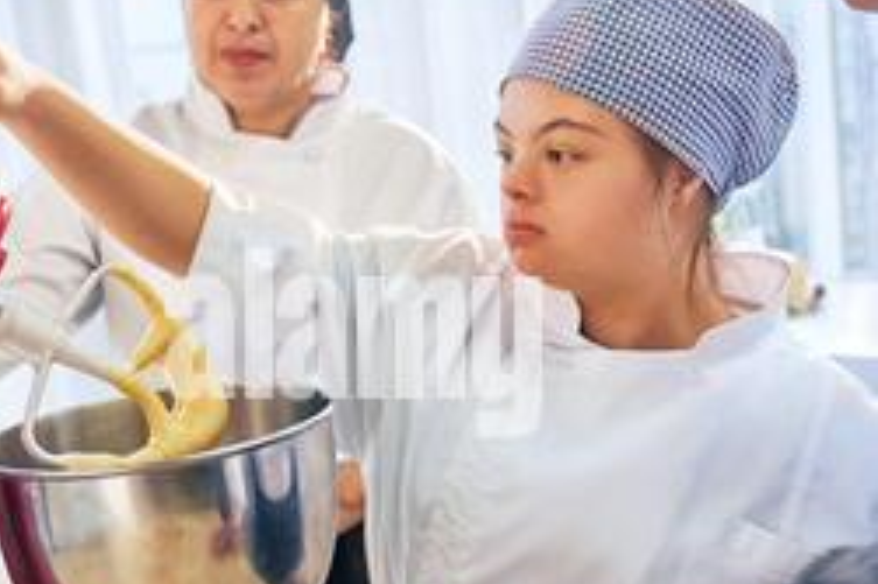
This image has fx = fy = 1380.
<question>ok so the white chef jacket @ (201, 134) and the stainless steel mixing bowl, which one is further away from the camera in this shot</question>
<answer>white chef jacket</answer>
